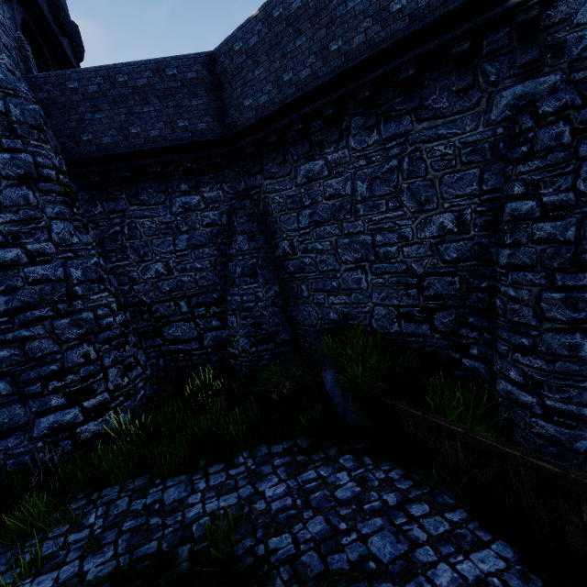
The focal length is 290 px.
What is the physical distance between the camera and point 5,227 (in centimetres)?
695

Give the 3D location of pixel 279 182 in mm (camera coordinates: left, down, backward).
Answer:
(458, -3589, -9453)

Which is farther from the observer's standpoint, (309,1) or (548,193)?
(309,1)

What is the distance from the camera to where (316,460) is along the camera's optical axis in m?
5.83

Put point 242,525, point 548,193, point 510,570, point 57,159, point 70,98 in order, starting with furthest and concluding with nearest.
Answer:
point 70,98, point 57,159, point 548,193, point 242,525, point 510,570

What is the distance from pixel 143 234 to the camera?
1040 centimetres

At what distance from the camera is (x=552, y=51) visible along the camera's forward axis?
16.8 ft

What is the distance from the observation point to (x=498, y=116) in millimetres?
5762

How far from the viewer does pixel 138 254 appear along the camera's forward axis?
34.4 ft

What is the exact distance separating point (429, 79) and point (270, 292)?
22.8 feet

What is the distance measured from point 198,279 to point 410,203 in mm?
7539

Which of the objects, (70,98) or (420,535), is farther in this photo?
(70,98)

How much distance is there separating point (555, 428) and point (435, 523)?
2.77 metres

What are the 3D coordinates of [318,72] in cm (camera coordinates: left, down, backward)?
(-63, -547, -727)

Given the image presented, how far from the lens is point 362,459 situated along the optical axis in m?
5.68

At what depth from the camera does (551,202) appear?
4996 millimetres

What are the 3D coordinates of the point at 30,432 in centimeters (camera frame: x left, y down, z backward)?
(644, 340, -719)

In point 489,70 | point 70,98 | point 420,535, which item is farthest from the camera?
point 70,98

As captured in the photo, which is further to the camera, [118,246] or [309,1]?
[118,246]

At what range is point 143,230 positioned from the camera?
10383mm

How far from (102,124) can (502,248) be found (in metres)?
11.7

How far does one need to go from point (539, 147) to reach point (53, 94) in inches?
505

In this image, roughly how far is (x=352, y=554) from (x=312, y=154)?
28.7 feet
